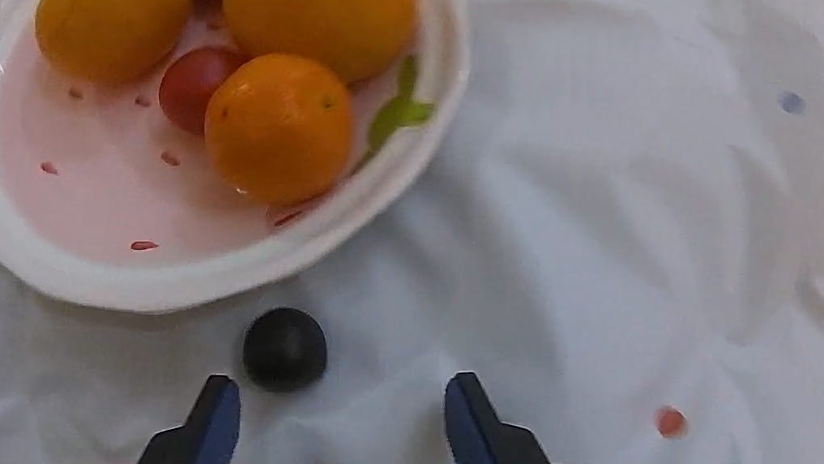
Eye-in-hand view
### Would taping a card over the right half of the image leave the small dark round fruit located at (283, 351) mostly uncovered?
yes

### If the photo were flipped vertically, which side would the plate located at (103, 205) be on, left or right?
left

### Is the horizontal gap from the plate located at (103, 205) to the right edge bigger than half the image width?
yes

